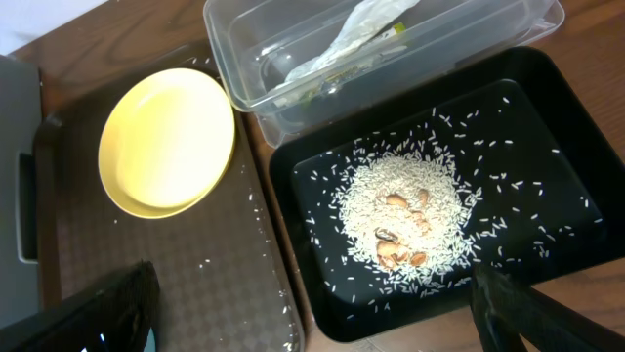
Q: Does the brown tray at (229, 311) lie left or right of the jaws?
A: From what I can see, left.
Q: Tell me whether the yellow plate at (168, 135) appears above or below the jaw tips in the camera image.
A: The yellow plate at (168, 135) appears above the jaw tips in the camera image.
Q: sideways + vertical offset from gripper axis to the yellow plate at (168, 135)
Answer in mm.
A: It's 177 millimeters to the left and 47 millimeters down in the gripper's frame.
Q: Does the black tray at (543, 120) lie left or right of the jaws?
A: Right.
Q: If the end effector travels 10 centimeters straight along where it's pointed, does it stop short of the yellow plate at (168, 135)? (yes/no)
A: Yes.
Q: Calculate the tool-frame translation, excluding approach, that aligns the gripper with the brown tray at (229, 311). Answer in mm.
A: The sideways and vertical offset from the gripper's axis to the brown tray at (229, 311) is 84 millimeters to the left and 193 millimeters down.
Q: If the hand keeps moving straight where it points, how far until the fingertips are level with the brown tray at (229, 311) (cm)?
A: 16.6 centimeters along the approach axis.
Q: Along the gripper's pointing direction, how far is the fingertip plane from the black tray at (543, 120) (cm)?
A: Around 21.7 centimeters forward.
